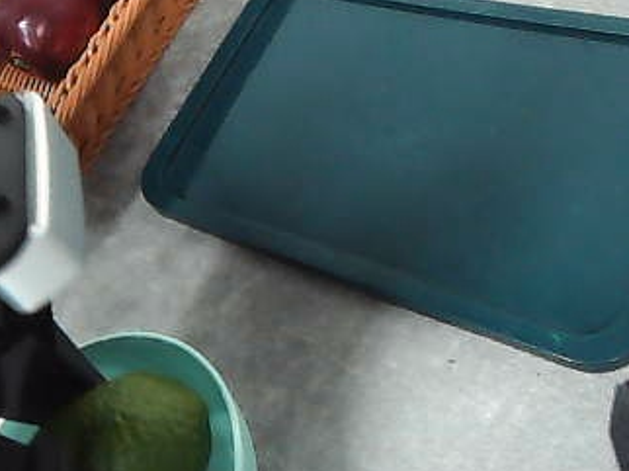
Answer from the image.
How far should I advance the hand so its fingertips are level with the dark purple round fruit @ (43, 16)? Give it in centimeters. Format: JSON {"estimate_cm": 39.2}
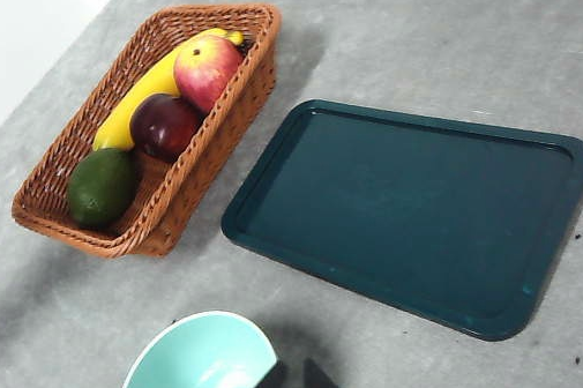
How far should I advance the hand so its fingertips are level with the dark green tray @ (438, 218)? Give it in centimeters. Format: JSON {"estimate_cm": 26.6}
